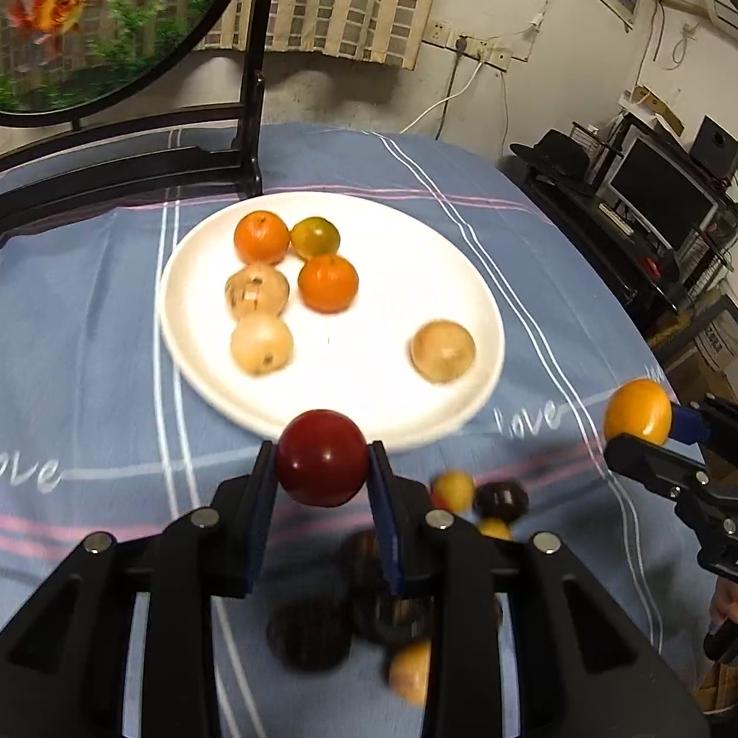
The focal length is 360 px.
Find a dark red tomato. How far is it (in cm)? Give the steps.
Position in the image: (321, 458)
Opposite edges: (317, 505), (327, 410)
Size in pixels = √((327 − 317)² + (505 − 410)²) = 96 px
Physical size ≈ 3.1 cm
Distance = focal length × physical size / size in pixels = 360 × 3.1 / 96 = 11.6 cm
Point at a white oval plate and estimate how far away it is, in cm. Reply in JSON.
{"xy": [351, 365], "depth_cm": 24.8}
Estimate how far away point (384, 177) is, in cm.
40.3
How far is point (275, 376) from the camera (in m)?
0.234
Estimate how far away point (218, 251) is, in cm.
27.7
